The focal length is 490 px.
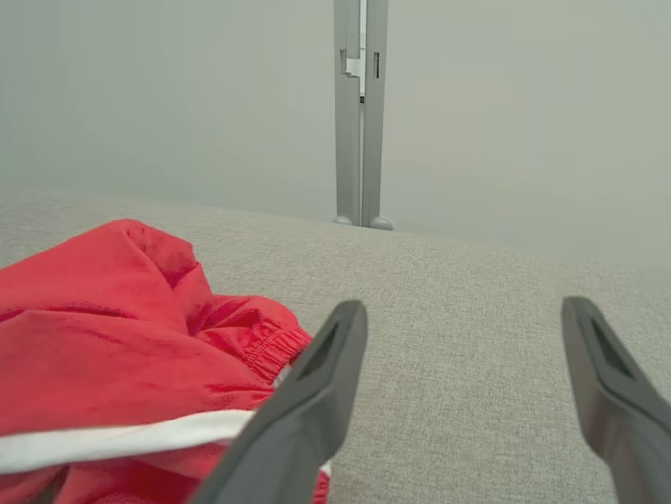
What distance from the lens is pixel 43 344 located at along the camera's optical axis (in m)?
0.222

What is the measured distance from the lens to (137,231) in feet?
0.897

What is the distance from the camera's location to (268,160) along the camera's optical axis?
859 millimetres

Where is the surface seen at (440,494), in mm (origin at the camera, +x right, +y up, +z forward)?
(49, -117, 225)

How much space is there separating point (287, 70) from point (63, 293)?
620mm

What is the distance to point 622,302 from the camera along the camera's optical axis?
373 mm

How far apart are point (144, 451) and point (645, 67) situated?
74.6cm

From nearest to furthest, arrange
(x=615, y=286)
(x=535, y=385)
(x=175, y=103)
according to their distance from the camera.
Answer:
1. (x=535, y=385)
2. (x=615, y=286)
3. (x=175, y=103)

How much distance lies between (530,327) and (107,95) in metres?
0.811

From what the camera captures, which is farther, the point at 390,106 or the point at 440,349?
the point at 390,106

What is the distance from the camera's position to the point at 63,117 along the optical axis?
93.7cm

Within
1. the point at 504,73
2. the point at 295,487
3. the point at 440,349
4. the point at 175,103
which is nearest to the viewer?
the point at 295,487

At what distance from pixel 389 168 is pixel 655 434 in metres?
0.770

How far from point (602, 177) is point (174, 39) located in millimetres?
691

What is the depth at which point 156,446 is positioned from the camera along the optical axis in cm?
18.4

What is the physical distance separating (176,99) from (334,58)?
0.272 metres

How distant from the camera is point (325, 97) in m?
0.786

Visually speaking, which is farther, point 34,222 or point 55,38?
point 55,38

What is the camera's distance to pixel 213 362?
0.211m

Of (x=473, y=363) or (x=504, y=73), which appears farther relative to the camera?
(x=504, y=73)

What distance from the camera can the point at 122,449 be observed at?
0.188 metres

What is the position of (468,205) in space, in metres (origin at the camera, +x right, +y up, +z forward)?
(0.220, 0.078, 0.797)

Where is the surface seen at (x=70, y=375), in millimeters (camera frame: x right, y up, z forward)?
(-102, -49, 214)
